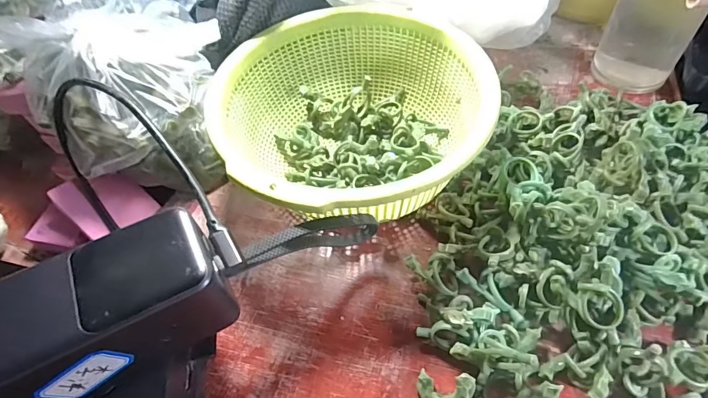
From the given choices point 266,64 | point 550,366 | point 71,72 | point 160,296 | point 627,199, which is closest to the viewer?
point 160,296

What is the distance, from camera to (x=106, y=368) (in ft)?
0.65

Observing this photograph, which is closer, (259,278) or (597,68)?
(259,278)

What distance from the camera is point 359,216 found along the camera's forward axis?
0.848 feet

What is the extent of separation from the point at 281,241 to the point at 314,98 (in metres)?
0.17

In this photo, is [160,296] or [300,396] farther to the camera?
[300,396]

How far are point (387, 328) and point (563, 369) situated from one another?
106 millimetres

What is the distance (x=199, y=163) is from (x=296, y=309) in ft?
0.47

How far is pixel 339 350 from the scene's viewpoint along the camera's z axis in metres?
0.26

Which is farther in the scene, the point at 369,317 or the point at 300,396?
the point at 369,317

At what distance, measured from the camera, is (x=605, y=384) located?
8.40 inches

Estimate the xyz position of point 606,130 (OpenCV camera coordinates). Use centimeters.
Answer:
(19.1, -5.1, 31.3)

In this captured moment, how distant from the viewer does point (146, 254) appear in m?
0.20

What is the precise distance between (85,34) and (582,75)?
0.42m

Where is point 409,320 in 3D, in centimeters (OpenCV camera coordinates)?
(3.7, 8.0, 27.0)

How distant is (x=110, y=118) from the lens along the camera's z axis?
0.954 feet

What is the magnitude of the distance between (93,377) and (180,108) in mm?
188

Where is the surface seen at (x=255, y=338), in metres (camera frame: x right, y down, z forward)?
(-0.064, 0.091, 0.271)

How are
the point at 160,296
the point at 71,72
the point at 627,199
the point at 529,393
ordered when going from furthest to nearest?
the point at 71,72 → the point at 627,199 → the point at 529,393 → the point at 160,296

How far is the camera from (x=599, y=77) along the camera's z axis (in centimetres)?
39.9

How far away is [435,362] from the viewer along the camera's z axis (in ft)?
0.83

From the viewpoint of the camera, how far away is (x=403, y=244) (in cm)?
30.9

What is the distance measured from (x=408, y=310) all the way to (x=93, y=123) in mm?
256
